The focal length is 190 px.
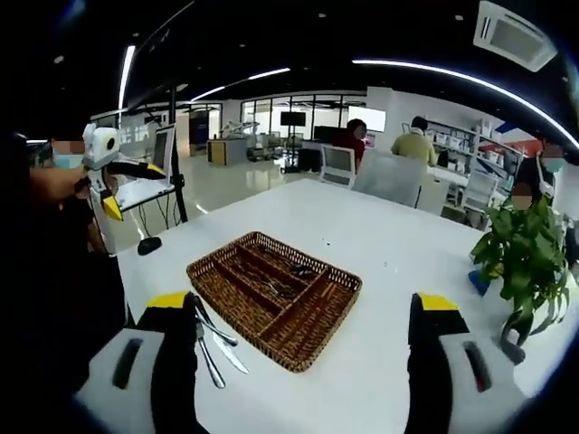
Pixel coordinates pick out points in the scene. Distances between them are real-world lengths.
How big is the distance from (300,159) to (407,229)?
4398mm

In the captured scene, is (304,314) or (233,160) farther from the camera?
(233,160)

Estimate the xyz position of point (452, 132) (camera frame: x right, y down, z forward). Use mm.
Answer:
(3762, -1951, 3242)

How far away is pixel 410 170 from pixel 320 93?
17.240ft

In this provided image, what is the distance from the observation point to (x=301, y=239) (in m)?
0.651

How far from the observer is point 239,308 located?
36.4 centimetres

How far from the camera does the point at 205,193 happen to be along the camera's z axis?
3238 millimetres

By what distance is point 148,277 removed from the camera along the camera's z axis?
39.5 centimetres

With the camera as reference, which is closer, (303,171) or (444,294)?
(444,294)

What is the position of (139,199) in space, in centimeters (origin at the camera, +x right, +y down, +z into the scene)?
(-58.8, -4.6, 51.9)

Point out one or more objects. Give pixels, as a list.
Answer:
- potted plant (520, 258)

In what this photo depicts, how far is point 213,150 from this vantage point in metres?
5.041

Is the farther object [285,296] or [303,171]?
[303,171]

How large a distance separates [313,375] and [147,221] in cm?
295.8

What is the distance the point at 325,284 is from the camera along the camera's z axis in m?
0.446

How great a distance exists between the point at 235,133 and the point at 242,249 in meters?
5.677

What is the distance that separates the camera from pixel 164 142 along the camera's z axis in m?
0.636

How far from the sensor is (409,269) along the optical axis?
0.531 meters
